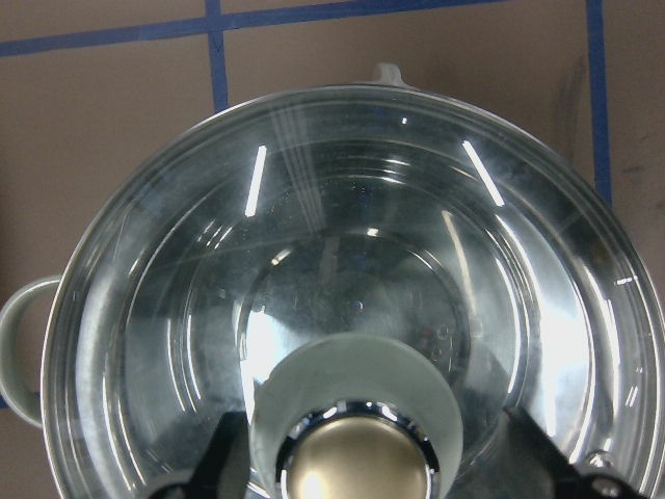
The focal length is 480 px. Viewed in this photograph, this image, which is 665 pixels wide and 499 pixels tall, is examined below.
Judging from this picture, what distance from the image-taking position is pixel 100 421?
196 millimetres

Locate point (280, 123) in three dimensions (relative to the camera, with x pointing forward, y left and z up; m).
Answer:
(0.191, 0.023, 0.049)

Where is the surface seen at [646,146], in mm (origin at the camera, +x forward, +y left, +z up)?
(304, -196, 64)

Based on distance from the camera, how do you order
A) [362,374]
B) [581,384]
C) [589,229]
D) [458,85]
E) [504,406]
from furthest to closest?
1. [458,85]
2. [504,406]
3. [581,384]
4. [589,229]
5. [362,374]

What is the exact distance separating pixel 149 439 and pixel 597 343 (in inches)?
7.64

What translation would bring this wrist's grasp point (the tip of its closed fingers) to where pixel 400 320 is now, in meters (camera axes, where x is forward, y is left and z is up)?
(0.100, -0.023, 0.020)

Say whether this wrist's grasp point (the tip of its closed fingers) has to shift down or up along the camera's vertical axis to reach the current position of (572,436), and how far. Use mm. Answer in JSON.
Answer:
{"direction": "down", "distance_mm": 22}

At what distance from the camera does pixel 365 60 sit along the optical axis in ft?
1.011

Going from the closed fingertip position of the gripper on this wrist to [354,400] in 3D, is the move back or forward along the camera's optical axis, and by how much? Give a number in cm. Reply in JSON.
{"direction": "back", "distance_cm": 2.2}

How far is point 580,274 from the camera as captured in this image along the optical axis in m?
0.190

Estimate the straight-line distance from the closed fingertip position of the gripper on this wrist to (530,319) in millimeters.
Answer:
101

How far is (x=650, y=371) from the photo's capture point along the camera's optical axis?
181 mm

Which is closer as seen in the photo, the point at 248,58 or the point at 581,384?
the point at 581,384

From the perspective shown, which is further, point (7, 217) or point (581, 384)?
point (7, 217)

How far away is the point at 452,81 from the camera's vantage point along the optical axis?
30.7 cm

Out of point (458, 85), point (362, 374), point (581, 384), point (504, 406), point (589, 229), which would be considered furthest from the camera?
point (458, 85)

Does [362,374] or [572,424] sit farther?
[572,424]

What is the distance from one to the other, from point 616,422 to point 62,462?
0.220m

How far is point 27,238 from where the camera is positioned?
0.324m

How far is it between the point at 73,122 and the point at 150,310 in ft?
0.587

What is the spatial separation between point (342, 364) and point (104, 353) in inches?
4.24

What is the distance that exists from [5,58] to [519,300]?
0.353 metres

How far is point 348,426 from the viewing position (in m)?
0.131

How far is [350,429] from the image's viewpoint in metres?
0.131

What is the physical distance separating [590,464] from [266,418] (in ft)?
0.458

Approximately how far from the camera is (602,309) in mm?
188

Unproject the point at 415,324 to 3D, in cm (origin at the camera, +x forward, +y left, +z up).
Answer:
(26.0, -4.1, -4.2)
